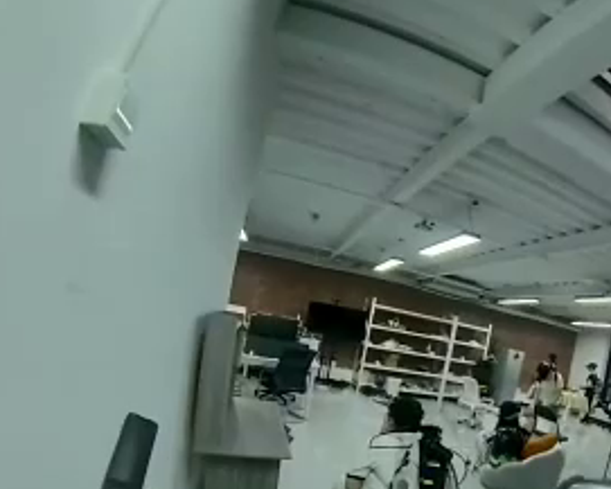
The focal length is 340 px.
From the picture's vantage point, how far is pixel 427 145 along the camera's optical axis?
257.9 cm

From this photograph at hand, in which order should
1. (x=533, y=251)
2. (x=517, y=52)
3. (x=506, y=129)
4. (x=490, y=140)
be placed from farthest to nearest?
(x=533, y=251), (x=490, y=140), (x=506, y=129), (x=517, y=52)

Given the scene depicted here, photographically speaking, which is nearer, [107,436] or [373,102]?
[107,436]

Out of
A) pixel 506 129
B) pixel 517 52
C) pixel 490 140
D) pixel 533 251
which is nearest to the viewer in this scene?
pixel 517 52

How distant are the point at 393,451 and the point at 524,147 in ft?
6.14

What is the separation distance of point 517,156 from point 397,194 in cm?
117.9

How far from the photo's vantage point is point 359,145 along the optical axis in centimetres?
287.8

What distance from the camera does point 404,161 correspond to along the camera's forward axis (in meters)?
2.90

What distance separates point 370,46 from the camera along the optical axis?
166.5 centimetres

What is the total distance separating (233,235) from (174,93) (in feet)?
4.48

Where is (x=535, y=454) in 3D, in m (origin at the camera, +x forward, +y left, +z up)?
(2.141, -2.006, -1.787)

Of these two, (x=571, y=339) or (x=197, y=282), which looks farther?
(x=571, y=339)

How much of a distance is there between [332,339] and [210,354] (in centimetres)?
342.1

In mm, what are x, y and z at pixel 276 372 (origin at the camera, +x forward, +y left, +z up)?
(3714, 374, -1413)

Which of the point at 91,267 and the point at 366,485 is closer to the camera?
the point at 91,267

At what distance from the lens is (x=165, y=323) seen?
1.04m

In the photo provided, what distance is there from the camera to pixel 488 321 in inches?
174.46

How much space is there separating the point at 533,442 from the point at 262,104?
336.9 centimetres

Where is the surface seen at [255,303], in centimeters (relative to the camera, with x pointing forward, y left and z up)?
(495.5, 72.0, -81.1)

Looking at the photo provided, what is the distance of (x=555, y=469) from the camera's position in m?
1.98

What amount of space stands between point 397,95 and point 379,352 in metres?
3.41

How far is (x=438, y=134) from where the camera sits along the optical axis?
2.39m

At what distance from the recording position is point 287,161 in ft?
11.40
